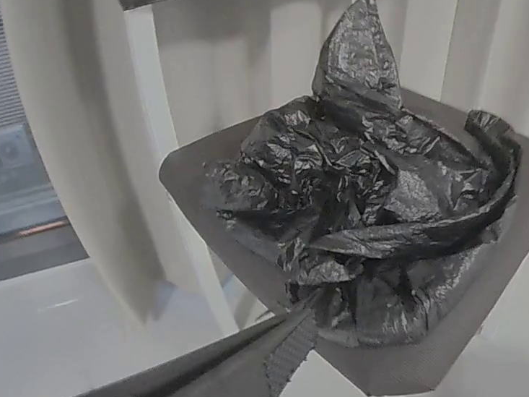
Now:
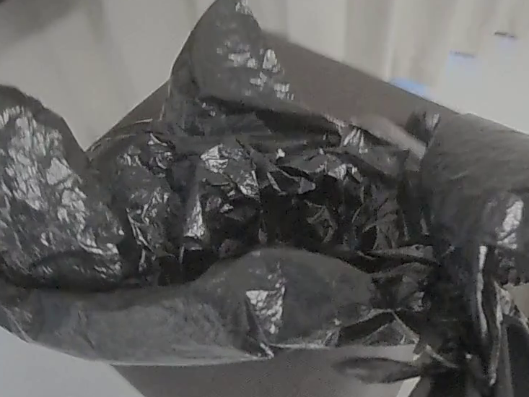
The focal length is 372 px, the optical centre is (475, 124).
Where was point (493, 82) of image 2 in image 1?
out of view
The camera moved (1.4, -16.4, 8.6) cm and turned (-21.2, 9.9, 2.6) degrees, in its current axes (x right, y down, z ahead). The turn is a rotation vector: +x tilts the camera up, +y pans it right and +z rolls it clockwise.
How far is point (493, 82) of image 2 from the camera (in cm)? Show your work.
In image 1: out of view, so can't triangulate
Depth ~ 119.7 cm
